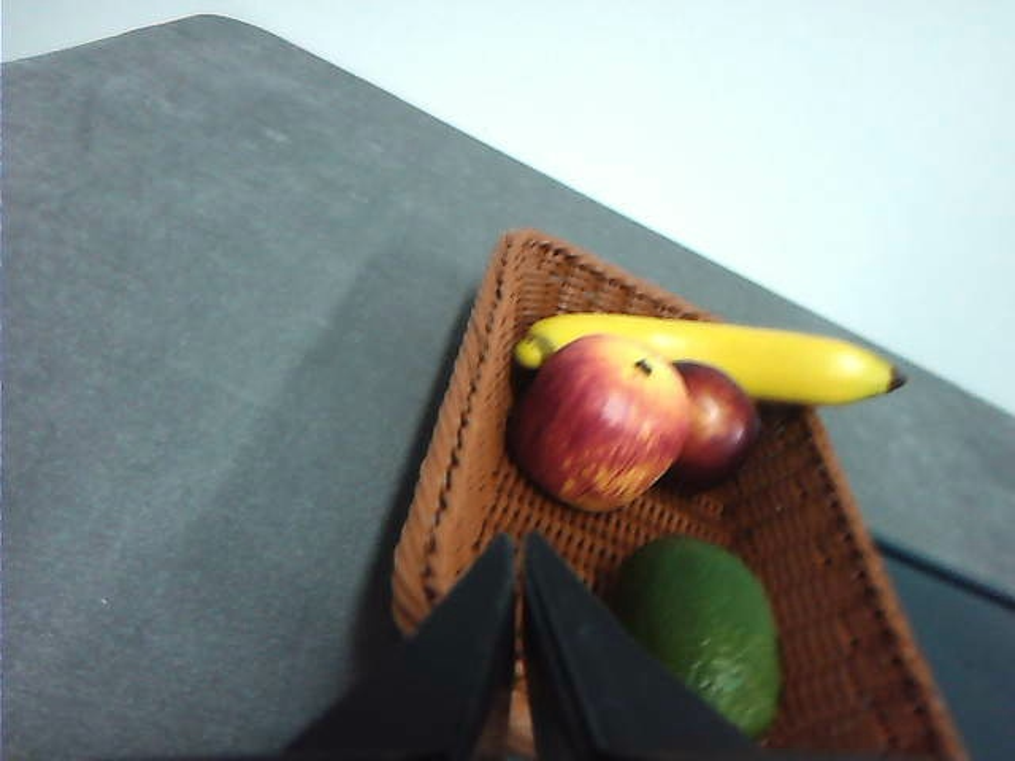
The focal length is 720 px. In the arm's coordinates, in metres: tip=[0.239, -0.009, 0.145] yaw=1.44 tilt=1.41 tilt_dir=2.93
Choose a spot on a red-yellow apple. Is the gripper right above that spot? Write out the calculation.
Red-yellow apple: pixel (601, 419)
Going straight down, the gripper lands: below the image
Gap right in the image ≈ 0.059 m
Gap up in the image ≈ 0.143 m
Image right, in the arm's axes = (cos(yaw), sin(yaw)) = (cos(1.44), sin(1.44)) = (0.130, 0.991)
Image up, in the arm's axes = (-sin(yaw), cos(yaw)) = (-0.991, 0.130)
Move = gap right × image right + gap up × image up = 0.059 × (0.130, 0.991) + 0.143 × (-0.991, 0.130) = (-0.134, 0.077) m
Target = tip + move = (0.239, -0.009) + (-0.134, 0.077) = (0.105, 0.068) m
Distance to move = √((-0.134)² + 0.077²) = 0.155 m
Lined up (within 0.02 m)? 0.155 ≥ 0.02, so no
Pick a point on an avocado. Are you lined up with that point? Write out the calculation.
Avocado: pixel (706, 633)
Going straight down, the gripper lands: below the image
Gap right in the image ≈ 0.096 m
Gap up in the image ≈ 0.065 m
Image right, in the arm's axes = (cos(yaw), sin(yaw)) = (cos(1.44), sin(1.44)) = (0.130, 0.991)
Image up, in the arm's axes = (-sin(yaw), cos(yaw)) = (-0.991, 0.130)
Move = gap right × image right + gap up × image up = 0.096 × (0.130, 0.991) + 0.065 × (-0.991, 0.130) = (-0.052, 0.104) m
Target = tip + move = (0.239, -0.009) + (-0.052, 0.104) = (0.187, 0.095) m
Distance to move = √((-0.052)² + 0.104²) = 0.116 m
Lined up (within 0.02 m)? 0.116 ≥ 0.02, so no
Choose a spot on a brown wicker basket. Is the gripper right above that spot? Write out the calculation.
Brown wicker basket: pixel (452, 452)
Going straight down, the gripper lands: below the image
Gap right in the image ≈ 0.002 m
Gap up in the image ≈ 0.095 m
Image right, in the arm's axes = (cos(yaw), sin(yaw)) = (cos(1.44), sin(1.44)) = (0.130, 0.991)
Image up, in the arm's axes = (-sin(yaw), cos(yaw)) = (-0.991, 0.130)
Move = gap right × image right + gap up × image up = 0.002 × (0.130, 0.991) + 0.095 × (-0.991, 0.130) = (-0.094, 0.014) m
Target = tip + move = (0.239, -0.009) + (-0.094, 0.014) = (0.145, 0.005) m
Distance to move = √((-0.094)² + 0.014²) = 0.095 m
Lined up (within 0.02 m)? 0.095 ≥ 0.02, so no
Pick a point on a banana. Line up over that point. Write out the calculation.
Banana: pixel (714, 357)
Going straight down, the gripper lands: below the image
Gap right in the image ≈ 0.133 m
Gap up in the image ≈ 0.239 m
Image right, in the arm's axes = (cos(yaw), sin(yaw)) = (cos(1.44), sin(1.44)) = (0.130, 0.991)
Image up, in the arm's axes = (-sin(yaw), cos(yaw)) = (-0.991, 0.130)
Move = gap right × image right + gap up × image up = 0.133 × (0.130, 0.991) + 0.239 × (-0.991, 0.130) = (-0.220, 0.163) m
Target = tip + move = (0.239, -0.009) + (-0.220, 0.163) = (0.019, 0.154) m
Distance to move = √((-0.220)² + 0.163²) = 0.274 m
Lined up before moving (within 0.02 m)? 0.274 ≥ 0.02, so no
